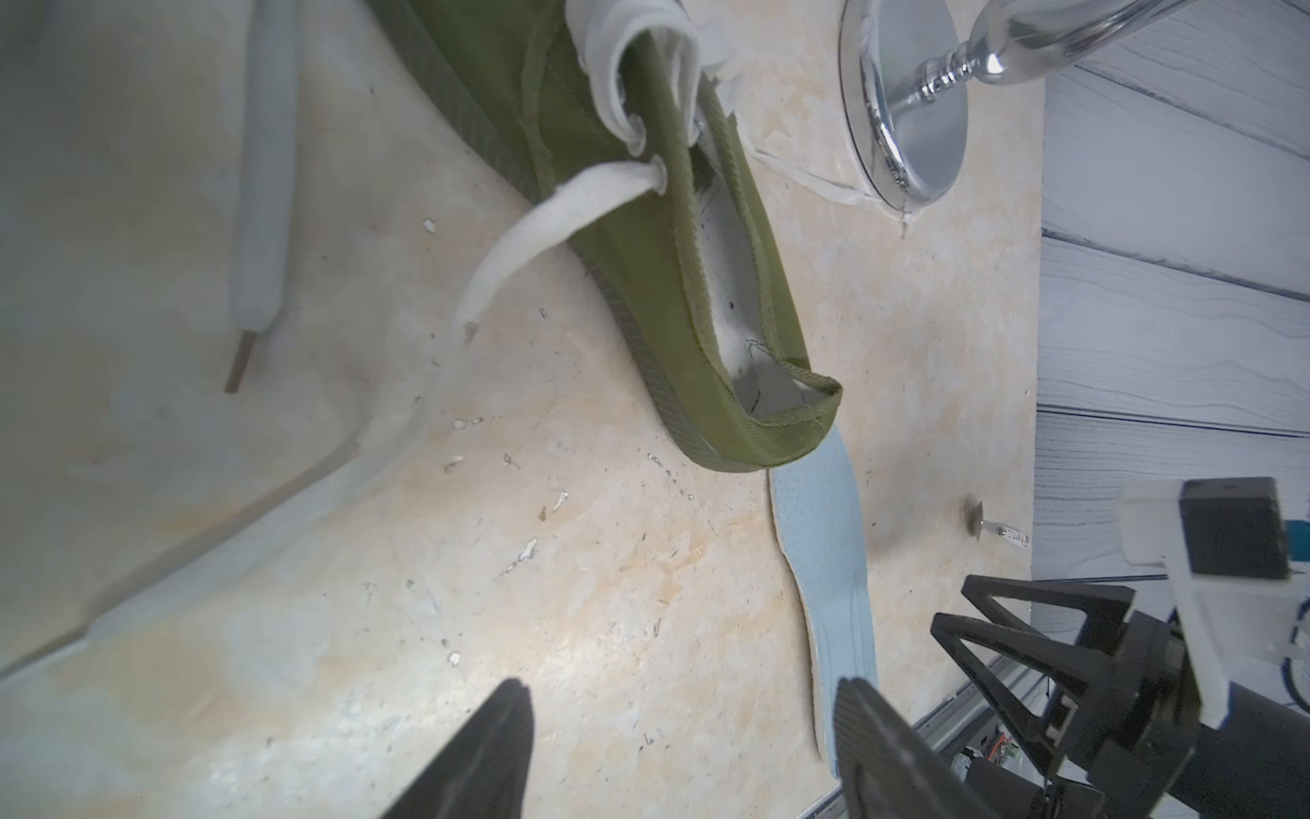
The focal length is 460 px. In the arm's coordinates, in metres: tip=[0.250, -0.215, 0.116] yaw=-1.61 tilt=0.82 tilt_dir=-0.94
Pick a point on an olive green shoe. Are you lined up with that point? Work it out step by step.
Olive green shoe: at (638, 183)
Going straight down, the gripper lands at: (499, 576)
Error right in the image ~ 0.011 m
Error up in the image ~ 0.113 m
Image right, in the arm's axes = (cos(yaw), sin(yaw)) = (cos(-1.61), sin(-1.61)) = (-0.039, -0.999)
Image up, in the arm's axes = (-sin(yaw), cos(yaw)) = (0.999, -0.039)
Move = error right * image right + error up * image up = 0.011 * (-0.039, -0.999) + 0.113 * (0.999, -0.039) = (0.112, -0.015) m
Target = tip + move = (0.250, -0.215) + (0.112, -0.015) = (0.362, -0.230) m
Distance to move = sqrt(0.112**2 + (-0.015)**2) = 0.113 m
Lined up (within 0.02 m)? 0.113 >= 0.02, so no
